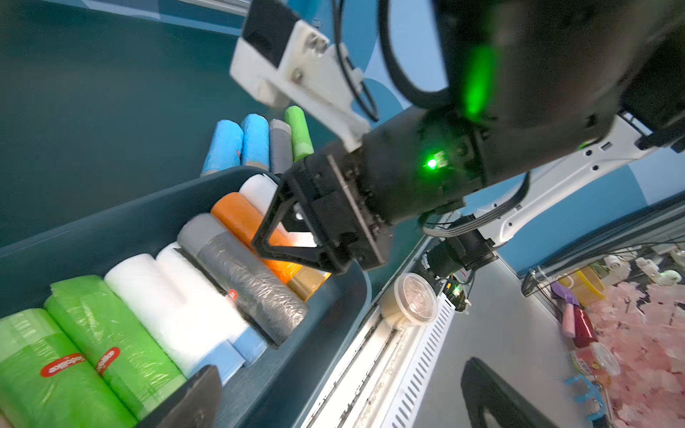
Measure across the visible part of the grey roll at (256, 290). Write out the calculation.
Actual span: about 14.3 cm
Edges: (188, 221), (294, 328)
Span in the image = sqrt((294 - 188)^2 + (328 - 221)^2) = 151 px
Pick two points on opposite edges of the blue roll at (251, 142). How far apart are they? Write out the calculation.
Actual span: about 4.1 cm
Edges: (242, 142), (268, 142)
Span in the image = 268 - 242 = 26 px
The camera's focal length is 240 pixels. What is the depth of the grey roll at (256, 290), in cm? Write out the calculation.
Distance from the camera = focal length * actual span / span in the image = 240 * 14.3 / 151 = 22.7 cm
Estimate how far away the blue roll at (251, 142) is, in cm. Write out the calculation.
Distance from the camera = focal length * actual span / span in the image = 240 * 4.1 / 26 = 37.8 cm
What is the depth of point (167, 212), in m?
0.255
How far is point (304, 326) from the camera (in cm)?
31.7
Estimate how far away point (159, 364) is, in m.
0.200
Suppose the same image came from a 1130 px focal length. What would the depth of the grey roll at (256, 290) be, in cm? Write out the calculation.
Distance from the camera = focal length * actual span / span in the image = 1130 * 14.3 / 151 = 107.0 cm
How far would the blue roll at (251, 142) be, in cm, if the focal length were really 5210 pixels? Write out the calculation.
Distance from the camera = focal length * actual span / span in the image = 5210 * 4.1 / 26 = 821.6 cm
